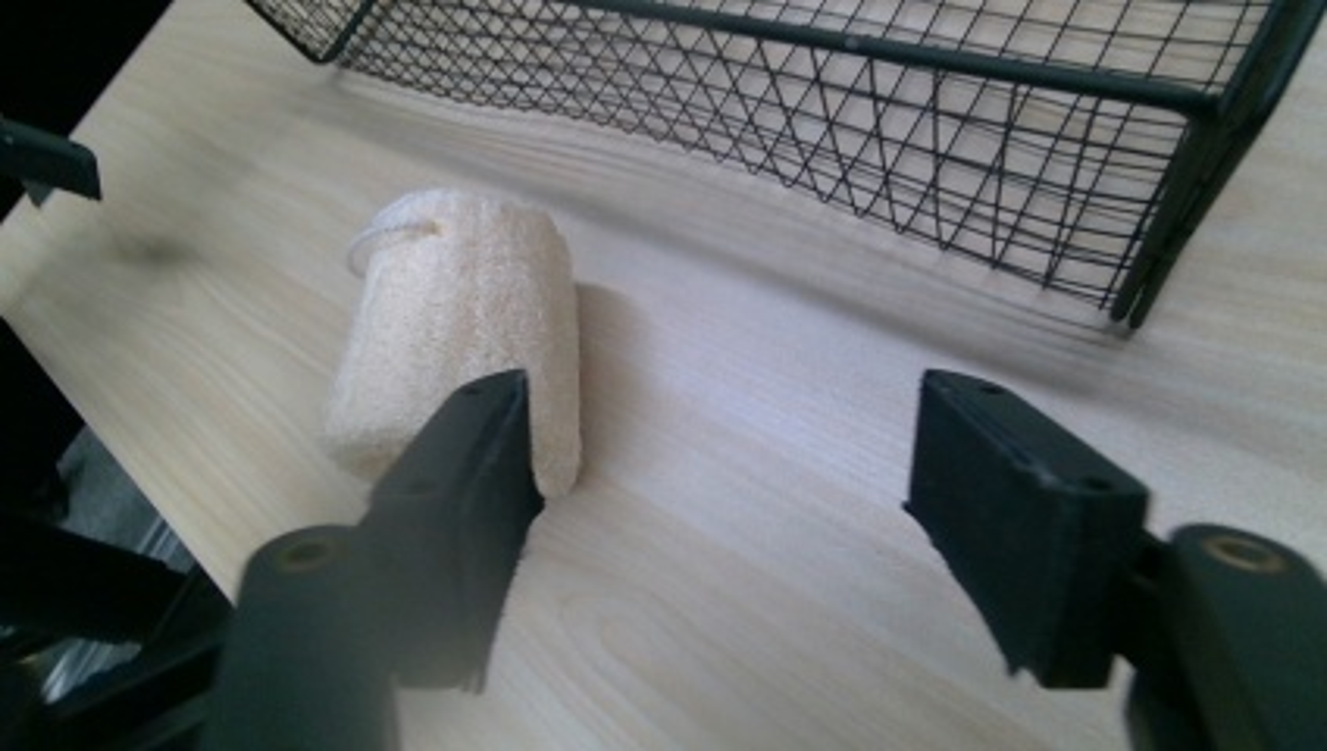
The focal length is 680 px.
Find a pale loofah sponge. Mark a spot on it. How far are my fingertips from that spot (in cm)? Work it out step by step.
Where the fingertips would meet: pixel (716, 414), depth ~ 11.2 cm
Pale loofah sponge: pixel (458, 258), depth ~ 17.8 cm
Ahead = object depth - fingertip depth = 17.8 - 11.2 = 6.6 cm
Right of the fingertips ~ -6.2 cm
Down from the fingertips ~ -3.7 cm
Distance = sqrt(ahead**2 + right**2 + down**2) = sqrt(6.6**2 + (-6.2)**2 + (-3.7)**2) = 9.8 cm
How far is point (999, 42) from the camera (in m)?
0.200
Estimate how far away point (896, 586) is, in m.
0.161
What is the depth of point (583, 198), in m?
0.245
